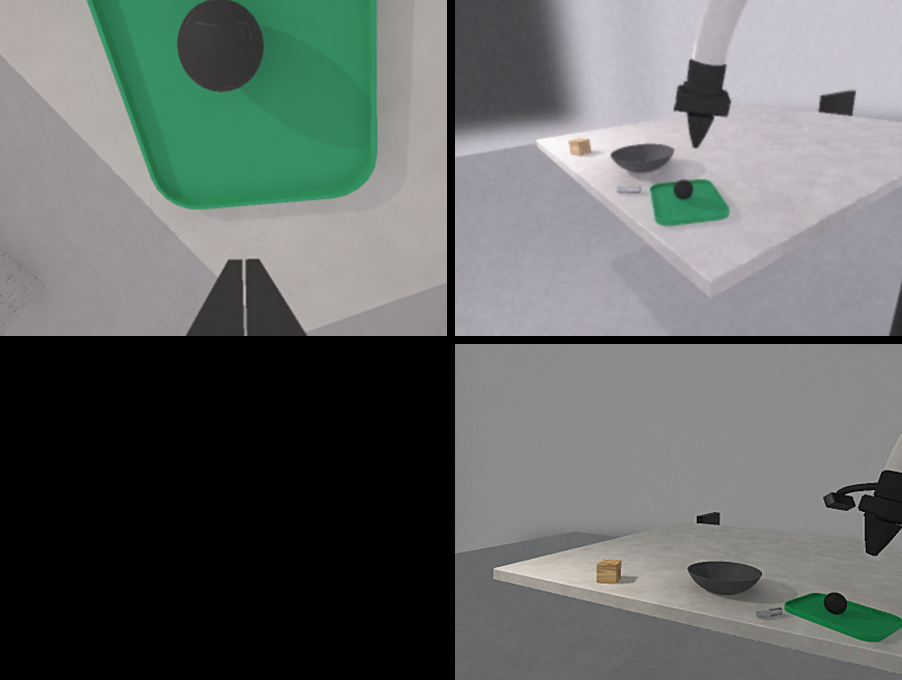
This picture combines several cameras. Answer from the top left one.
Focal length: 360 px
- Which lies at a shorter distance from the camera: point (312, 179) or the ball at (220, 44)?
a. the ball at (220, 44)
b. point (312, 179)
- a
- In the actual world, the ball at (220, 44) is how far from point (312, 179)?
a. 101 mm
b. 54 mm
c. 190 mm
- a
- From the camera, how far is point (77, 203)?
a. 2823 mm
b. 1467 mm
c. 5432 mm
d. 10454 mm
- b
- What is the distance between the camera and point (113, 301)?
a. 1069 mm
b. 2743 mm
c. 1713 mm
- c
